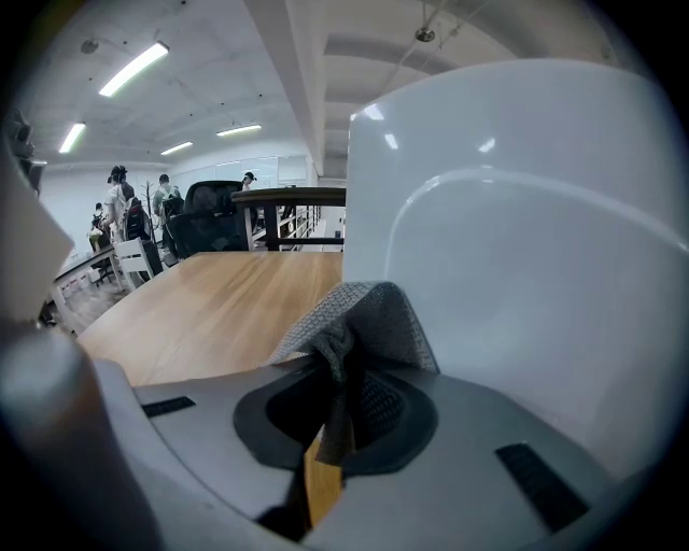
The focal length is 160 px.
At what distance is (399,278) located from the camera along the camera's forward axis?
9.3 cm

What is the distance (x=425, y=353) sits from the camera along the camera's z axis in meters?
0.08

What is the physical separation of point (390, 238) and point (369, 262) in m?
0.02

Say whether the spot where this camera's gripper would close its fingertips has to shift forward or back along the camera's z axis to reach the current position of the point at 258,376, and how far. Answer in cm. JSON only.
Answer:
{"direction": "back", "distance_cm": 4.2}

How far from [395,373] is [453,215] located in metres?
0.08

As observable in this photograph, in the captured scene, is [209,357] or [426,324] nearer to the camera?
[426,324]

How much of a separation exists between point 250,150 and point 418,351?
227.51 inches

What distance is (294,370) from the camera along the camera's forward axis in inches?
2.87

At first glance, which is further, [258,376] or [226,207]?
[226,207]

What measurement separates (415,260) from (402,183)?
0.147 feet

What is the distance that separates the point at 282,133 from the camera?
11.562ft

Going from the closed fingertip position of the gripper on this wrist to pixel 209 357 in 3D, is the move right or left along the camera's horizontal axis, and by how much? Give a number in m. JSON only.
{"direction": "left", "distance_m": 0.196}

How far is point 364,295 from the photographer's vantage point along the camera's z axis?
8.9cm

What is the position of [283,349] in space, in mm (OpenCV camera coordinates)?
(-33, 42, 82)

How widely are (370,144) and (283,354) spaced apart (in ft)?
0.44

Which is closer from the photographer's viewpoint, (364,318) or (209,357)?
(364,318)

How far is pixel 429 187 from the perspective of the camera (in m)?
0.07

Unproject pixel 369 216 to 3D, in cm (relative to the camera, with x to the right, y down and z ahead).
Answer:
(1.6, -3.4, 9.6)

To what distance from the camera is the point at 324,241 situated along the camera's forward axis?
2.615 ft

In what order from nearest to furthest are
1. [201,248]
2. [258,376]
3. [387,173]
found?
1. [258,376]
2. [387,173]
3. [201,248]

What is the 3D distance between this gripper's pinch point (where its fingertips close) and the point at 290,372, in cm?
4.1

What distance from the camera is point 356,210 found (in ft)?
0.32

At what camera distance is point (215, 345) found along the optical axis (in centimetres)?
21.1

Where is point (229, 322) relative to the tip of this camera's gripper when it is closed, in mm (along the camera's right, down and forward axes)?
(-208, 39, 158)

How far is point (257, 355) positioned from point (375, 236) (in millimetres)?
234

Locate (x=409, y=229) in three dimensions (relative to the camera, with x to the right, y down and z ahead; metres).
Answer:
(0.036, -0.024, 0.086)

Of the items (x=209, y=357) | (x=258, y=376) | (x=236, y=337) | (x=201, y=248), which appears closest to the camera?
(x=258, y=376)
